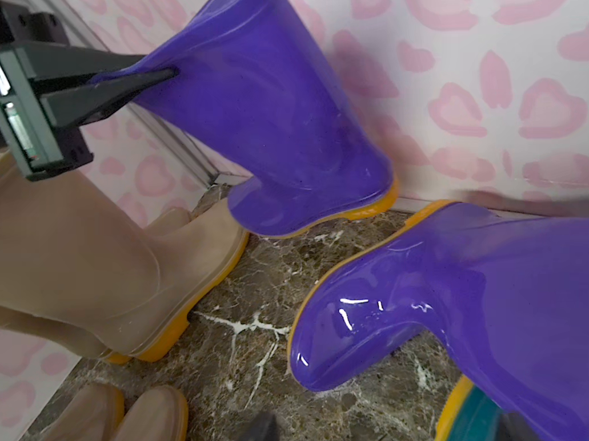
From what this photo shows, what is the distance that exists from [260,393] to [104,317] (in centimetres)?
20.3

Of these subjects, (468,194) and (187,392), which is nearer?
(468,194)

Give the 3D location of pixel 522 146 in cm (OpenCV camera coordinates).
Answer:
(22.7, -6.9, 34.2)

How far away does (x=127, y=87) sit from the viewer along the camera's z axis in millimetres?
281

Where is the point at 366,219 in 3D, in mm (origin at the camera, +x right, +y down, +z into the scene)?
(100, -2, 510)

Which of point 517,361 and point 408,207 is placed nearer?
point 517,361

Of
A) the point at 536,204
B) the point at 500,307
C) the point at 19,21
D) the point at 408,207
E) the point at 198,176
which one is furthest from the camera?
the point at 198,176

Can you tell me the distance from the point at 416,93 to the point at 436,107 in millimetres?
25

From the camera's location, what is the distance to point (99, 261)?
0.486 meters

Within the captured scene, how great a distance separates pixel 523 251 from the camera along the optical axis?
0.249m

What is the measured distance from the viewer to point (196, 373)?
1.701 ft

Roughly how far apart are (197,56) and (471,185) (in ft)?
1.035

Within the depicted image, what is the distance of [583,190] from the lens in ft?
1.095

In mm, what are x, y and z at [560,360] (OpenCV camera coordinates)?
(144, 72, 182)

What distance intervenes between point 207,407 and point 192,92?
1.111ft

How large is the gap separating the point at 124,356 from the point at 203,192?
339 millimetres

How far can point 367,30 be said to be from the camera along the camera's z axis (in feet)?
1.165

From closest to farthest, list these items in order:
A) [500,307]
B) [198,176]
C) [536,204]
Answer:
[500,307] → [536,204] → [198,176]

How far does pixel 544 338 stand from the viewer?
19.7 centimetres

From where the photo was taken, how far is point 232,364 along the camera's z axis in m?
0.494

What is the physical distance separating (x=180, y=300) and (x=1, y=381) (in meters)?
0.319

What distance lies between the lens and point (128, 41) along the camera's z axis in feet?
2.024

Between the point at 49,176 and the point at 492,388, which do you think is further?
the point at 49,176
